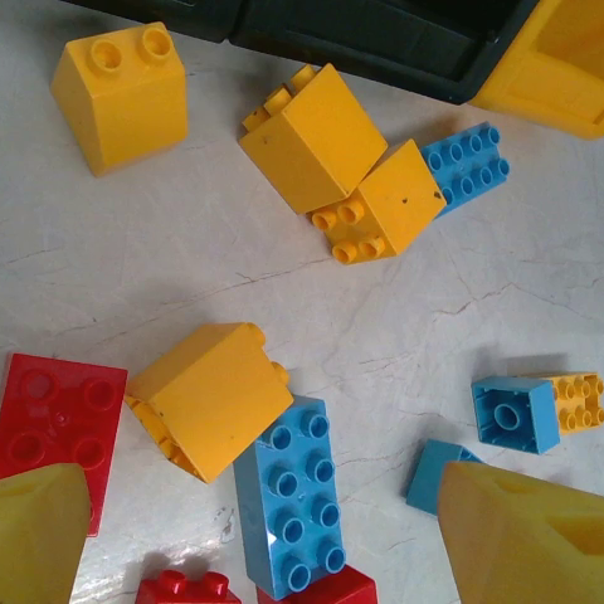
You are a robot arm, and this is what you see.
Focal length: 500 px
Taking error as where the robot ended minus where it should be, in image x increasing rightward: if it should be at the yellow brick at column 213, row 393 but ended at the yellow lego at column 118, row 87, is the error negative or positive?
Negative
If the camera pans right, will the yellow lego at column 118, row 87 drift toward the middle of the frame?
No
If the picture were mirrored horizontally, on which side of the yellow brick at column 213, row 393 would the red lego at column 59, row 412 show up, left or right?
Right
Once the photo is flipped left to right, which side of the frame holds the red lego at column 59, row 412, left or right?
Right
